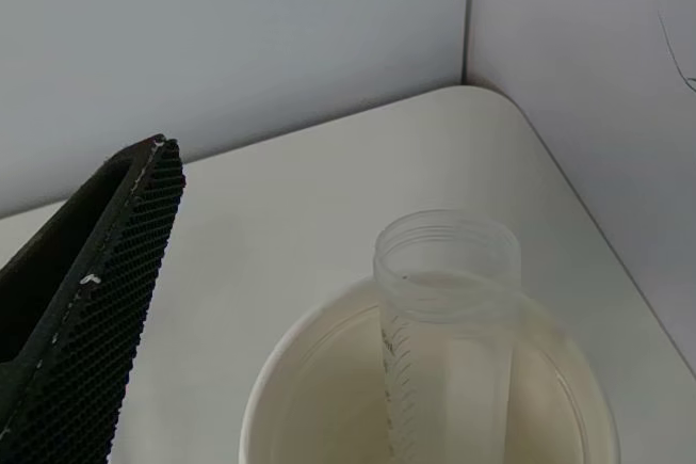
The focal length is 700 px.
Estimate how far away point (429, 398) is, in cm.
16.1
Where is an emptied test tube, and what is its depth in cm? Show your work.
Pixel: (449, 257)
Edges: (385, 377), (508, 377)
Apparent size = 508 - 385 = 123 px
Physical size ≈ 2.9 cm
Distance from the camera = focal length * physical size / apparent size = 700 * 2.9 / 123 = 16.5 cm
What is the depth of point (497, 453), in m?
0.157
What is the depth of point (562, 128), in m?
0.275
